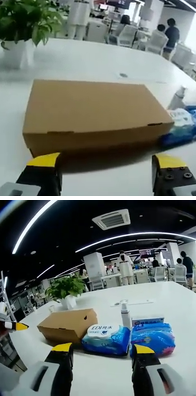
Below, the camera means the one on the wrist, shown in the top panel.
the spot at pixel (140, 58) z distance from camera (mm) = 948
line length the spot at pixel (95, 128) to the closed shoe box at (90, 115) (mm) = 30
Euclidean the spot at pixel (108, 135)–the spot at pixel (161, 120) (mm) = 121
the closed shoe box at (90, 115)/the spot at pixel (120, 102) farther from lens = spot at pixel (120, 102)
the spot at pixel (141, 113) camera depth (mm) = 266
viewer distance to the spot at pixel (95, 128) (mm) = 212
